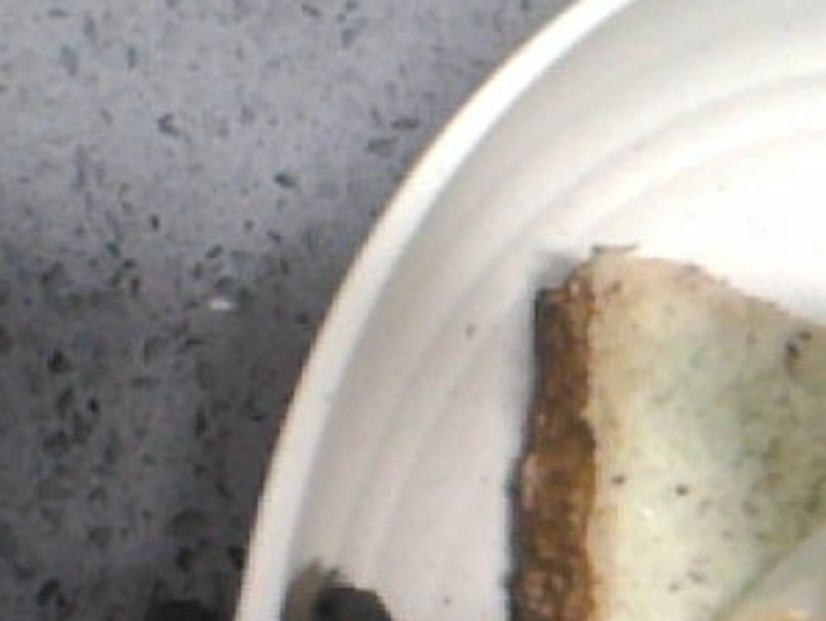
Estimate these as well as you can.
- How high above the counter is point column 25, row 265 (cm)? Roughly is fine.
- It's 0 centimeters up.
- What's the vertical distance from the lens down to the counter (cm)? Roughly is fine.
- It's 13 centimeters up.
